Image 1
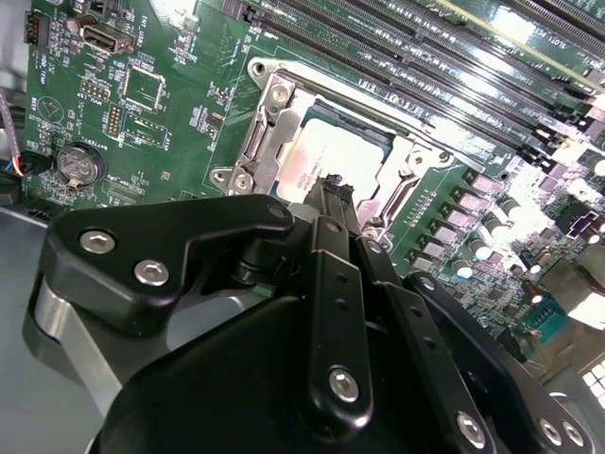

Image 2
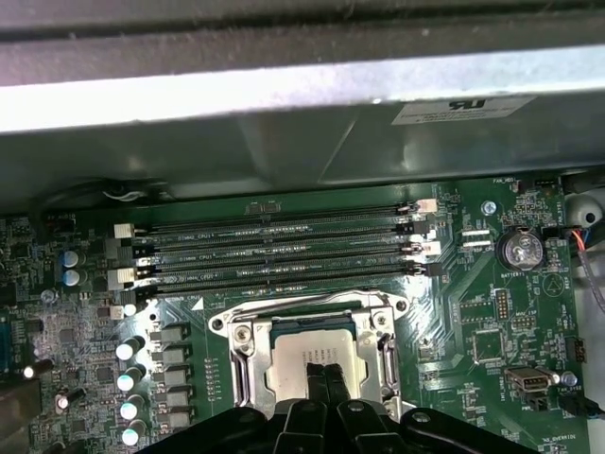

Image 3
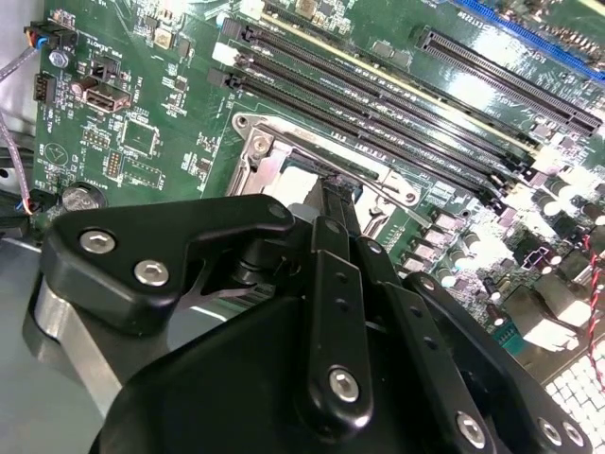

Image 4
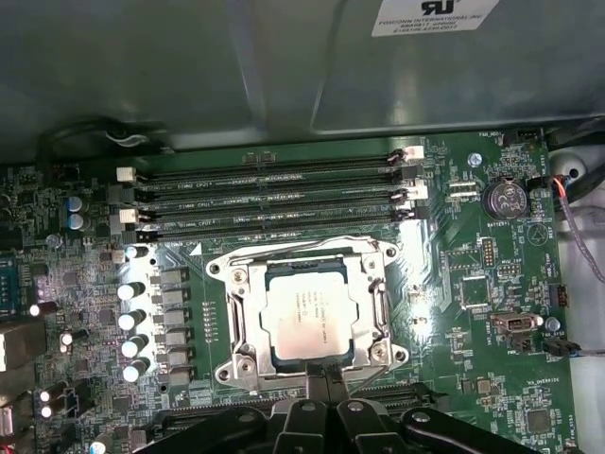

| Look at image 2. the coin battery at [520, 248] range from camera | 18.8 centimetres. |
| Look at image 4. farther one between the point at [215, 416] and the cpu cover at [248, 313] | The cpu cover at [248, 313]. |
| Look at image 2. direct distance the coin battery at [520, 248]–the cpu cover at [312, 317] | 11.1 centimetres. |
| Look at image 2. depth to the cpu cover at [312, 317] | 18.2 centimetres. |
